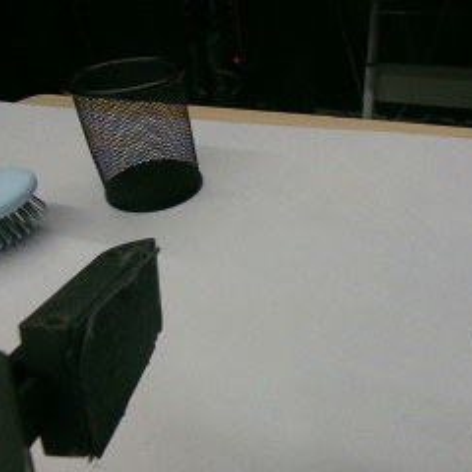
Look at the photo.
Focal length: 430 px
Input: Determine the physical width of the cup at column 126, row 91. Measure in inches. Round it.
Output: 3 inches
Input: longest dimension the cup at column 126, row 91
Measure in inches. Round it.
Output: 5 inches
